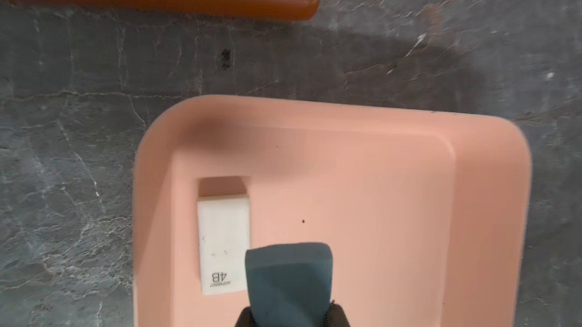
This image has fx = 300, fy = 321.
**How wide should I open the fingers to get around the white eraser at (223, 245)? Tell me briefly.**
Around 2.3 cm across.

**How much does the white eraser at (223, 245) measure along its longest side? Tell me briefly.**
Around 4.4 cm long.

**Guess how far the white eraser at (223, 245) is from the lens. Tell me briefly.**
13.9 cm or so.

